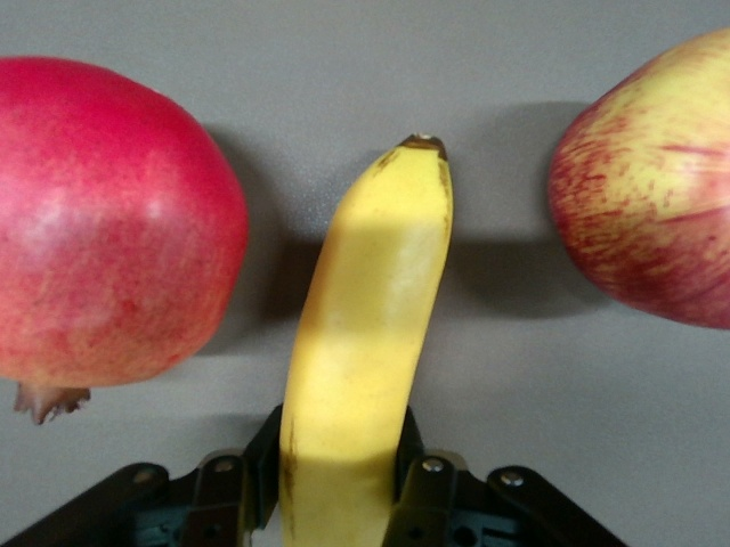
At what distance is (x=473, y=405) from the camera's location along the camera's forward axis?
160 millimetres

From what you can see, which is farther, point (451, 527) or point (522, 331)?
point (522, 331)

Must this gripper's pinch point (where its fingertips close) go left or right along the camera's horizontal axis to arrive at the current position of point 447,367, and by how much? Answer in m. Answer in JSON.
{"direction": "right", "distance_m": 0.039}

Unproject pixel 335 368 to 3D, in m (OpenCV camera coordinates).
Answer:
(-0.009, 0.024, 0.120)

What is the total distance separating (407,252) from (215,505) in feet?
0.246

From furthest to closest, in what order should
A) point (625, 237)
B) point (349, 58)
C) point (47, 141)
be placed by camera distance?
point (349, 58) > point (625, 237) > point (47, 141)

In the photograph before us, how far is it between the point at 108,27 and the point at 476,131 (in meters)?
0.129

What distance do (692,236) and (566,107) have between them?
0.253 ft

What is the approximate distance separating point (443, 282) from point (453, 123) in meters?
0.055

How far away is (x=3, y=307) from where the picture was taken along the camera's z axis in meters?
0.085

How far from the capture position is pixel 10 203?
0.265ft

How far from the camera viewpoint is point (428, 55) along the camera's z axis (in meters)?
0.151

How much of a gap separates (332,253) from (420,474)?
6.3cm

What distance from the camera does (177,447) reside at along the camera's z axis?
0.158m

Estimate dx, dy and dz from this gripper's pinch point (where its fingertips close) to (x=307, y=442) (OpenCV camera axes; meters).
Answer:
(-0.007, -0.017, -0.042)

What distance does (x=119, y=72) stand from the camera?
149 mm

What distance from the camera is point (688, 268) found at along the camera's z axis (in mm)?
97

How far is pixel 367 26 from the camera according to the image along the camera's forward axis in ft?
0.492

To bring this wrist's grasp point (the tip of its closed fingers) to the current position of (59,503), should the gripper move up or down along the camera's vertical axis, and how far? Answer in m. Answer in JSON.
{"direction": "down", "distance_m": 0.019}

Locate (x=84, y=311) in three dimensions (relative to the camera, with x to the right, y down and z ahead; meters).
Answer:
(-0.057, 0.007, 0.087)

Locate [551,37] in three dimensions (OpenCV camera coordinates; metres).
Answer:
(0.063, -0.084, 0.152)

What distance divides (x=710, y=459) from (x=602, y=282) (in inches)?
3.91

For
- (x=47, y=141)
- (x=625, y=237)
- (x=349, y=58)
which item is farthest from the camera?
(x=349, y=58)

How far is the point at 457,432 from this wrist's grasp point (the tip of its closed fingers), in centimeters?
4.3

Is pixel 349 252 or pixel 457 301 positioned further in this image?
pixel 457 301

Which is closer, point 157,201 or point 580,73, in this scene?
point 157,201

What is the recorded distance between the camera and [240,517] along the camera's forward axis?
8.9 centimetres
